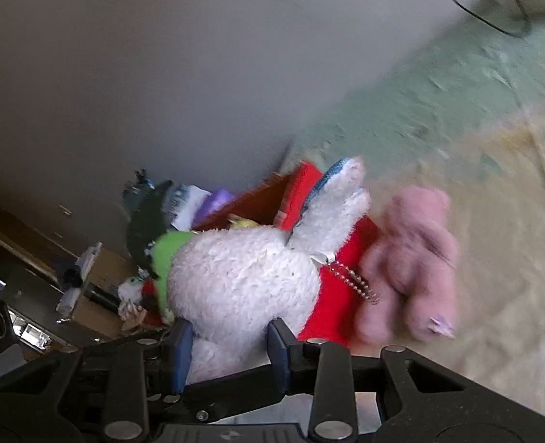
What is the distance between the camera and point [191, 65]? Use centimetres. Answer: 78.4 cm
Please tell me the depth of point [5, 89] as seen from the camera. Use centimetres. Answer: 101.5 cm
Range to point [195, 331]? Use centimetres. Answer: 12.5 cm
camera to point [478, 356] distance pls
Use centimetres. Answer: 22.4 cm
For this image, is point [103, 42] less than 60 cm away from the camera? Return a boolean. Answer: false
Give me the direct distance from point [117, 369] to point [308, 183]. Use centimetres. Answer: 30.5 cm
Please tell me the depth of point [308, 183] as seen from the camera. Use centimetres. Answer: 35.8 cm
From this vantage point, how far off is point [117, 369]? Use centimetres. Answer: 7.0 cm
